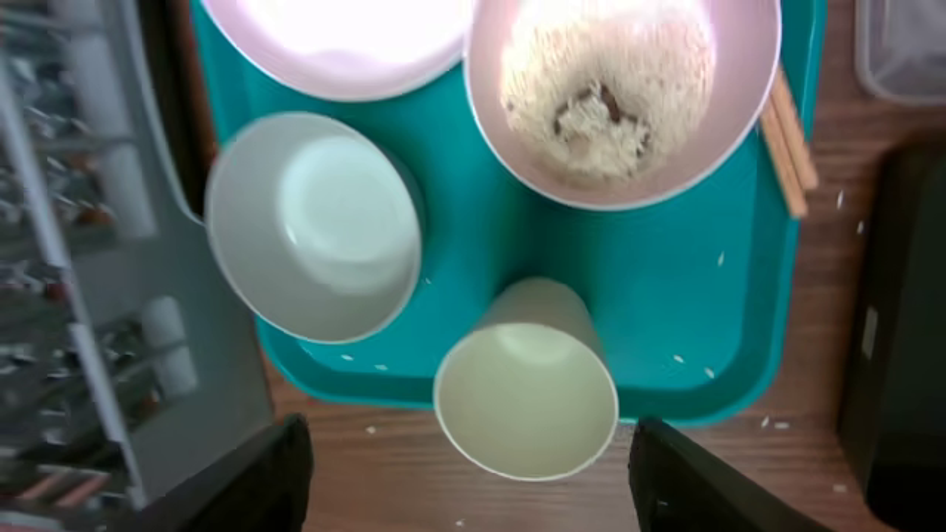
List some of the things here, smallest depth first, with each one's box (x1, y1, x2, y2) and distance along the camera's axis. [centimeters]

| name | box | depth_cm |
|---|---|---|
| pink bowl | [464, 0, 782, 211] | 19.1 |
| wooden chopsticks | [761, 66, 819, 219] | 20.7 |
| beige cup | [435, 278, 618, 482] | 22.2 |
| black box | [838, 133, 946, 531] | 22.9 |
| gray cutlery rack | [0, 0, 272, 531] | 25.0 |
| teal tray | [192, 0, 826, 426] | 25.6 |
| pink plate | [203, 0, 473, 102] | 25.7 |

